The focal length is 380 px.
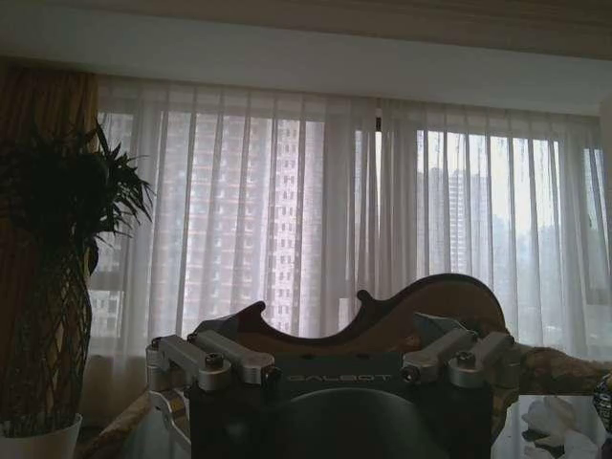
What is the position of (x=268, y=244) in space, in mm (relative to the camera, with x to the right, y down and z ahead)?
(-272, 72, 2572)

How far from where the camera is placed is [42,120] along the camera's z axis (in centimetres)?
228.5

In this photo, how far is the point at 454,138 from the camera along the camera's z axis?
284.8cm

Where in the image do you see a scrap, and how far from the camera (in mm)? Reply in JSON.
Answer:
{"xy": [550, 421], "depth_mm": 567}

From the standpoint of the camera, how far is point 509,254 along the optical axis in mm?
2773

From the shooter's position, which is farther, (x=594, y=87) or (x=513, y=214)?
(x=513, y=214)

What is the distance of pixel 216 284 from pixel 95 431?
3.770 feet

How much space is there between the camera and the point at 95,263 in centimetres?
194.7

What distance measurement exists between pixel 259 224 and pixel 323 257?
0.50 meters

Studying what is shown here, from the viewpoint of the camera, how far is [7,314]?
7.169 ft

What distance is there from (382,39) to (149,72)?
146.6 centimetres

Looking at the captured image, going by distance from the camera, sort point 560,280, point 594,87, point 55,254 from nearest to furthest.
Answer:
point 55,254, point 594,87, point 560,280

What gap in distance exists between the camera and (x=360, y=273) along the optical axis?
2.64m

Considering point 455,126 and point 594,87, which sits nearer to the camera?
point 594,87

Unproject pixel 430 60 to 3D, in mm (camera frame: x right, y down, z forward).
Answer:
(676, -954, 2069)

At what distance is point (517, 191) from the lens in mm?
2840

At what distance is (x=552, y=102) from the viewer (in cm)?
255.4

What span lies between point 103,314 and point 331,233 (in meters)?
1.59
